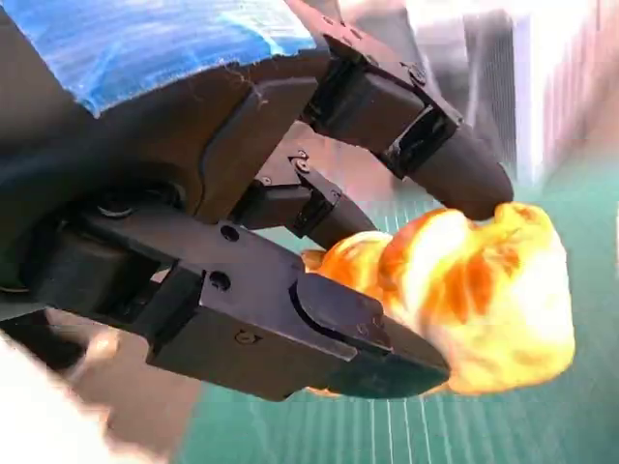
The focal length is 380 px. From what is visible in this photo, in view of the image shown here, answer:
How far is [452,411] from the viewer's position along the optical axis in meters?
0.202

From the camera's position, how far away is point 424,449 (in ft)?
0.629

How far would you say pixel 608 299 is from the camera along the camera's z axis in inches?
8.84

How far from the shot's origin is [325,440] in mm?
211

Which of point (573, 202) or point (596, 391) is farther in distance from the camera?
point (573, 202)

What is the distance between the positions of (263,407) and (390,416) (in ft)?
0.261

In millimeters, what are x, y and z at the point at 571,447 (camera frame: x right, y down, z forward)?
(121, 98, 173)

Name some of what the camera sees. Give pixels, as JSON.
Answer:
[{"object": "bread", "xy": [473, 290]}]

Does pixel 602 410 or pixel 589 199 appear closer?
pixel 602 410

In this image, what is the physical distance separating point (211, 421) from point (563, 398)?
0.202 m

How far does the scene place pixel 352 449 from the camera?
202 mm

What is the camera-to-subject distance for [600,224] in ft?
0.893

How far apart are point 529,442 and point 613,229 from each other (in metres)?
0.173

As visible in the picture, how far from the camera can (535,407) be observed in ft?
0.625

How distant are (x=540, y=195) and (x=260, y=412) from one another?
11.24 inches

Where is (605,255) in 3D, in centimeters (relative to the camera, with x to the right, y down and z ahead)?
(19.8, 1.4, 24.9)

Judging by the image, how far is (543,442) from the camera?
0.178m
